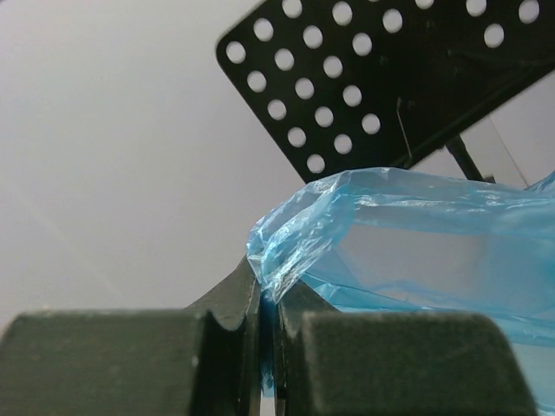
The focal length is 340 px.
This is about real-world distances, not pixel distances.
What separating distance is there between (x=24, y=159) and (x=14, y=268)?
183 millimetres

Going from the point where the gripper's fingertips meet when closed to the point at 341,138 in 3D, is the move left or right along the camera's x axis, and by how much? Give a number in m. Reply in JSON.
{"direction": "right", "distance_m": 0.092}

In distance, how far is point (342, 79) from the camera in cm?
42.2

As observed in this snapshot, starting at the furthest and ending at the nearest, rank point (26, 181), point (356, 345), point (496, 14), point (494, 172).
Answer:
point (494, 172), point (26, 181), point (496, 14), point (356, 345)

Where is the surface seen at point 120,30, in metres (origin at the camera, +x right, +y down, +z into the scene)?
(-0.245, -0.294, 0.547)

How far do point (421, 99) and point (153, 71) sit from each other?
42.3cm

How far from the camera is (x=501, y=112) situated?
0.723m

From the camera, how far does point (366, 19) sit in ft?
1.325

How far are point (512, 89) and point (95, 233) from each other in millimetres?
647

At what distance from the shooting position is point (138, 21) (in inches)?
21.64

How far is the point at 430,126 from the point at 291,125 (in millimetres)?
174

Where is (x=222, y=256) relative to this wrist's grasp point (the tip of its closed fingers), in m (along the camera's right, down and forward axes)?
(-0.089, 0.066, 0.491)

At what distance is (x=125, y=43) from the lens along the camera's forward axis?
0.552m

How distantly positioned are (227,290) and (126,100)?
1.854 feet

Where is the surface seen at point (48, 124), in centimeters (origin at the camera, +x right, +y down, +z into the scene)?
(-36.2, -14.1, 54.6)

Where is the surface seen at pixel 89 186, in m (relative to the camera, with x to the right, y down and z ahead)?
(-0.307, -0.041, 0.573)

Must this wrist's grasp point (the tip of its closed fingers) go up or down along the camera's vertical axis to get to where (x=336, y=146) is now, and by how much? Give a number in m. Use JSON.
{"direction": "up", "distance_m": 0.102}

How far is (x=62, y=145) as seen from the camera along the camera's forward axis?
1.820 feet

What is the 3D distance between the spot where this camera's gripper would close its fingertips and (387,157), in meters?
0.338

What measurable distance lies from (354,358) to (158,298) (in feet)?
2.114

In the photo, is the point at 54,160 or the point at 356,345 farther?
the point at 54,160

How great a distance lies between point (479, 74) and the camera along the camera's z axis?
1.333 ft

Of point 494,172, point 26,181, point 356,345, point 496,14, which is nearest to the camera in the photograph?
point 356,345

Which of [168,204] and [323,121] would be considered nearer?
[323,121]

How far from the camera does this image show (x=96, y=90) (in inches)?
21.79

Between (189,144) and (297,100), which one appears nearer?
(297,100)

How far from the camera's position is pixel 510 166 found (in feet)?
2.567
